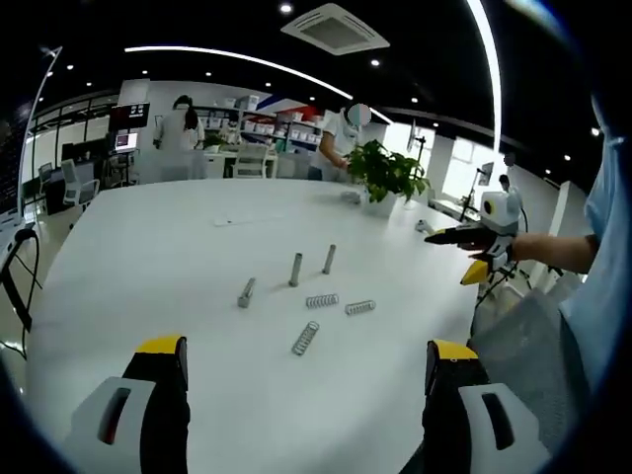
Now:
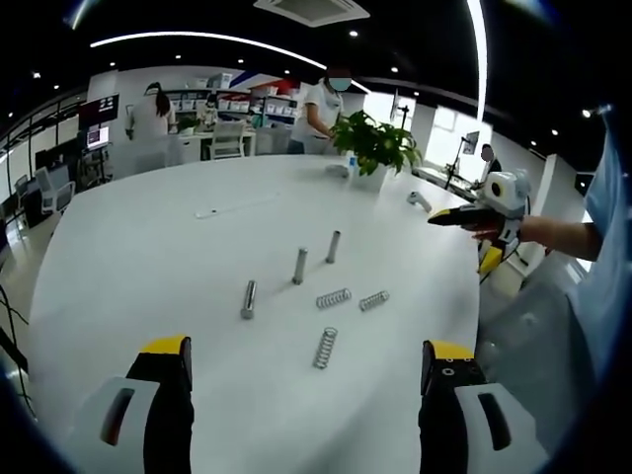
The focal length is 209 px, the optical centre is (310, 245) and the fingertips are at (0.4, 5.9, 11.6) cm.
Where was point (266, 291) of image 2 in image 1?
[263, 288]
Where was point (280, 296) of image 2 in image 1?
[276, 294]
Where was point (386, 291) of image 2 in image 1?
[373, 301]
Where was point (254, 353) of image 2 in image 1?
[242, 334]
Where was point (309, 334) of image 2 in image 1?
[294, 326]
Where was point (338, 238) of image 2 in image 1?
[333, 251]
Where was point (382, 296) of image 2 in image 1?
[369, 305]
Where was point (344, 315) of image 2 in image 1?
[329, 315]
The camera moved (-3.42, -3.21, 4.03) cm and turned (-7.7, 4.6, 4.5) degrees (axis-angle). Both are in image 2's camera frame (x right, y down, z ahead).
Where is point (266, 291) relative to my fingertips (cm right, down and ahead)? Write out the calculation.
Match in image 1: (263, 288)
Lens distortion: small
Without the rotation = (263, 288) rotated by (7.7, -4.6, -4.5) degrees = (249, 264)
Disparity in y = 264 − 291 = -27 px
Pixels from centre = 264 − 245 = 19 px
Depth = (focal length × move down − pixels from centre × move ahead) ÷ disparity = (209 × (-3.21) − 19 × 4.03) ÷ (-27) = (-670.89 − 76.57) ÷ (-27) = -747.46 ÷ (-27) = 27.7 cm
Right of the camera ≈ -6.1 cm
Down from the camera ≈ 6.3 cm
From the fingertips = (right, down, depth) − fingertips = (-6.1, 6.3, 27.7) − (0.4, 5.9, 11.6) = (-6.5, 0.4, 16.1) cm
Would closing now pinch that exact spot? no
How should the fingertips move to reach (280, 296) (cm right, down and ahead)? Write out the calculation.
Match in image 1: (276, 294)
Lens distortion: small
Without the rotation = (276, 294) rotated by (7.7, -4.6, -4.5) degrees = (262, 269)
Disparity in y = 269 − 296 = -27 px
Pixels from centre = 269 − 245 = 24 px
Depth = (focal length × move down − pixels from centre × move ahead) ÷ disparity = (209 × (-3.21) − 24 × 4.03) ÷ (-27) = (-670.89 − 96.72) ÷ (-27) = -767.61 ÷ (-27) = 28.4 cm
Right of the camera ≈ -4.2 cm
Down from the camera ≈ 7.2 cm
From the fingertips = (right, down, depth) − fingertips = (-4.2, 7.2, 28.4) − (0.4, 5.9, 11.6) = (-4.6, 1.3, 16.8) cm
Would closing now pinch that exact spot? no
